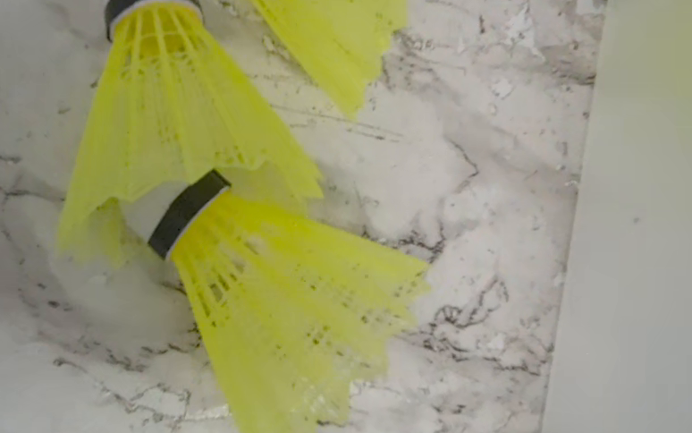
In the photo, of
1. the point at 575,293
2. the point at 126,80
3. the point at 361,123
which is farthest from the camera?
the point at 575,293

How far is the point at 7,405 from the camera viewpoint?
152mm

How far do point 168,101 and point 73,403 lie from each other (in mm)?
82

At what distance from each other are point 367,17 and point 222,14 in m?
0.045

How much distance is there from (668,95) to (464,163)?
6.7 centimetres

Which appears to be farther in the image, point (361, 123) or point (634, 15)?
point (634, 15)

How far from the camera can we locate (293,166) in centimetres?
15.2

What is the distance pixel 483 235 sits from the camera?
211 mm

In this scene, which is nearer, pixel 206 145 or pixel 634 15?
pixel 206 145

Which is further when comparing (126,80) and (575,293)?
(575,293)

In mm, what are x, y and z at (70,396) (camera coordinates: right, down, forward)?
(-75, 46, 158)

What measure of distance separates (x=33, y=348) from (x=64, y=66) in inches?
2.86

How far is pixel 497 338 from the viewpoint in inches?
8.32

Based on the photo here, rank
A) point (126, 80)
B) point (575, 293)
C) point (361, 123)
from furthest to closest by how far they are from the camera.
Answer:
point (575, 293) → point (361, 123) → point (126, 80)

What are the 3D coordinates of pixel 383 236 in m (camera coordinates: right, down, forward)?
(0.011, 0.006, 0.196)

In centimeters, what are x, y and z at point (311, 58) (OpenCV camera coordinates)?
(-1.0, -4.1, 16.3)

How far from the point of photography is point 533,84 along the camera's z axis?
0.733ft

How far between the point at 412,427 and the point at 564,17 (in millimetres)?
149

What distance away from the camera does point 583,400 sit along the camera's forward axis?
204mm

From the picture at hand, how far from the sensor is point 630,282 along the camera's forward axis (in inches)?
7.86

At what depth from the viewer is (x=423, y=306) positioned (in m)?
0.201

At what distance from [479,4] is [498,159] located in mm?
52

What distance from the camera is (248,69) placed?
0.181 m
